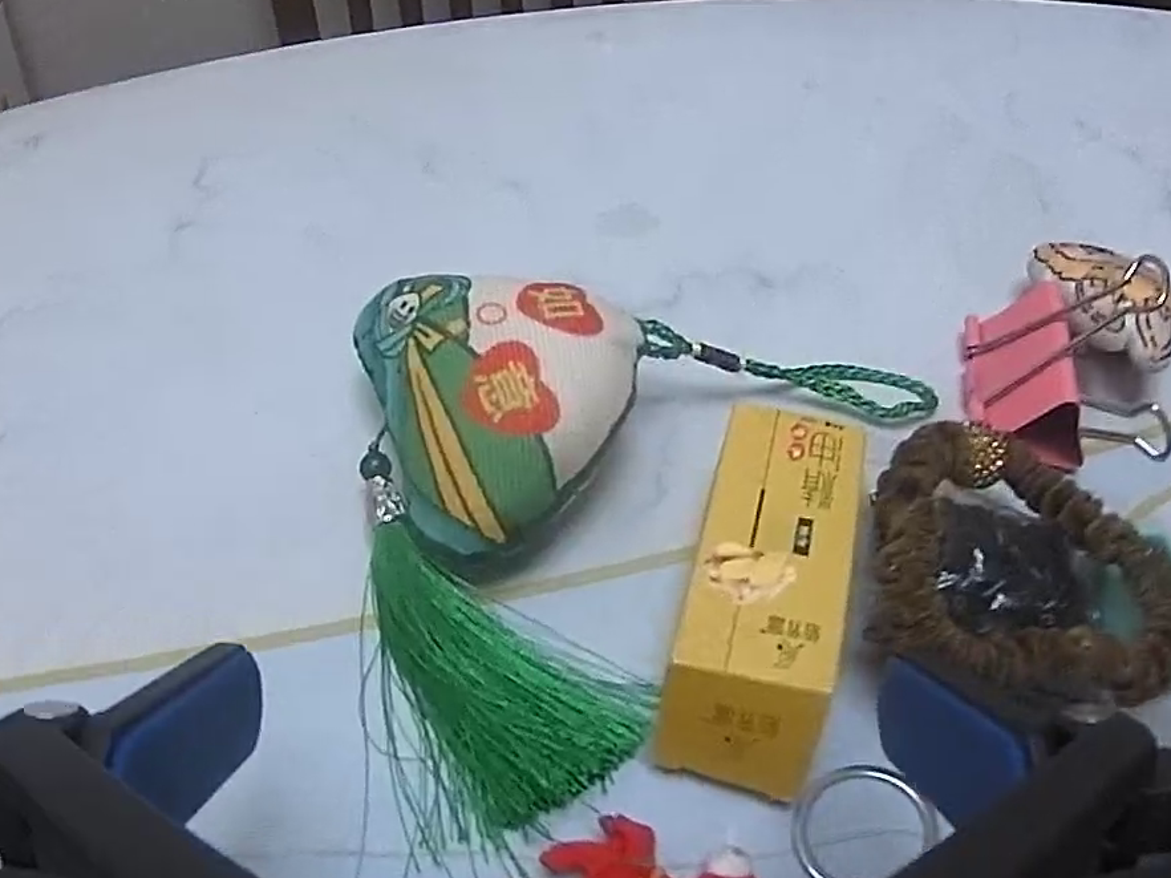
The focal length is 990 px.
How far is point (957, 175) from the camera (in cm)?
34.2
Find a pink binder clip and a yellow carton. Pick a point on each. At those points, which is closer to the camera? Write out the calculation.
Pink binder clip: pixel (1021, 389), depth ≈ 24.1 cm
Yellow carton: pixel (756, 647), depth ≈ 17.4 cm
Comparison: 17.4 < 24.1
Closer: yellow carton
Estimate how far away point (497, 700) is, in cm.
19.6
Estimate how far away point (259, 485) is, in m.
0.244
